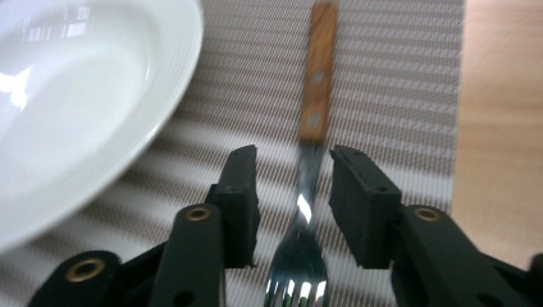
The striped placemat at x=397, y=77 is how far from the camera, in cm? 15.1
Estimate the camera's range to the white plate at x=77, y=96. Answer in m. 0.185
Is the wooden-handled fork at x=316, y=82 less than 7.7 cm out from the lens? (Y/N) N
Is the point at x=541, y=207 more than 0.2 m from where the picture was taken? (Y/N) N
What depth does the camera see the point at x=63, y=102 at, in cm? 18.5
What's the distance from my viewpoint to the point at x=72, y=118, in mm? 176
